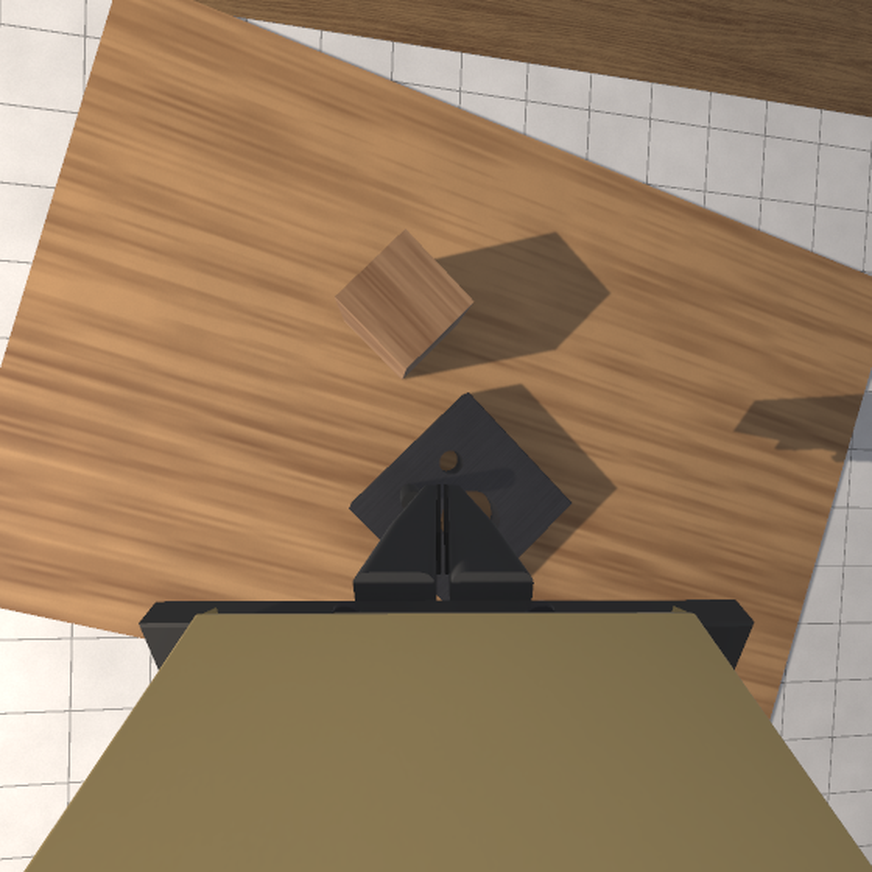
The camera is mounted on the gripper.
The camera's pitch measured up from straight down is 7°.
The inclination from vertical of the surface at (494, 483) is 90°.
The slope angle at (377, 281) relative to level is 0°.
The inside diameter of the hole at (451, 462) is 0.4 inches.
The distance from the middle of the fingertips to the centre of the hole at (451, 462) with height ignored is 0.6 inches.
